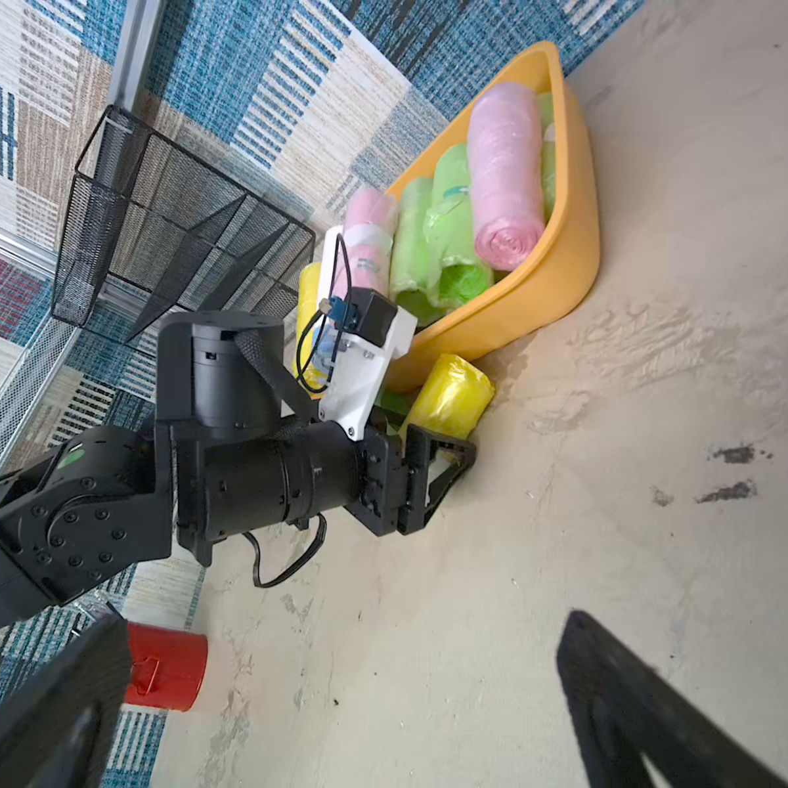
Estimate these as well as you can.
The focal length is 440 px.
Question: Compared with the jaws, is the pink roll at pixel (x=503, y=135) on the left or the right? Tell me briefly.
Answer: To reach the pink roll at pixel (x=503, y=135), the hand has to go right.

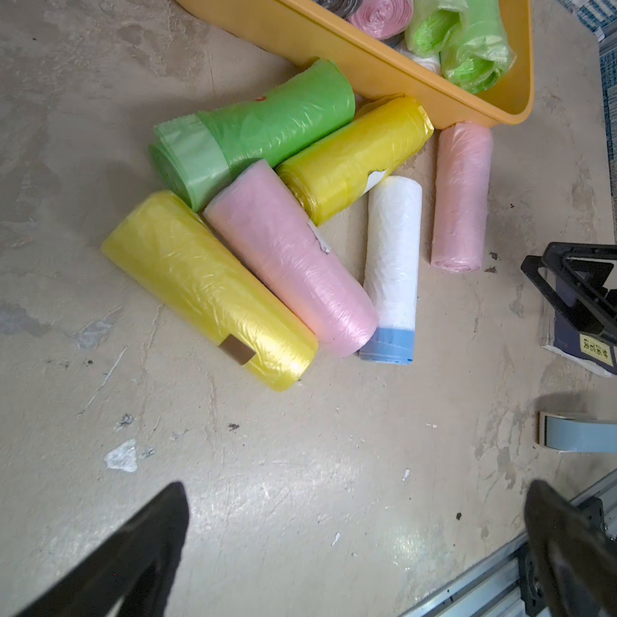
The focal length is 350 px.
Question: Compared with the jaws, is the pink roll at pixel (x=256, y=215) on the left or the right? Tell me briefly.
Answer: To reach the pink roll at pixel (x=256, y=215), the hand has to go left.

